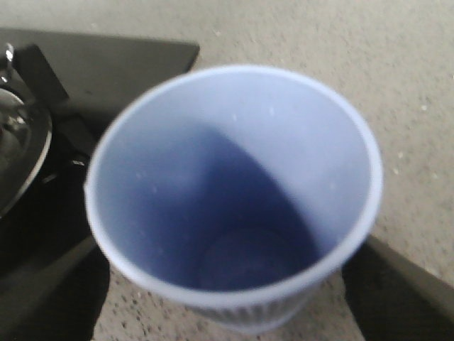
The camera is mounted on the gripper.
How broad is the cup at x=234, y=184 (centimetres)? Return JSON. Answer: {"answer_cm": 8.0}
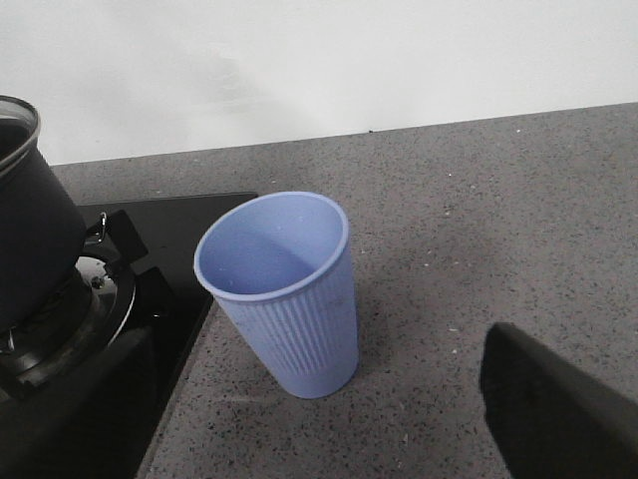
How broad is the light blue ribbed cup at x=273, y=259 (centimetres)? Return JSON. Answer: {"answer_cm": 7.1}
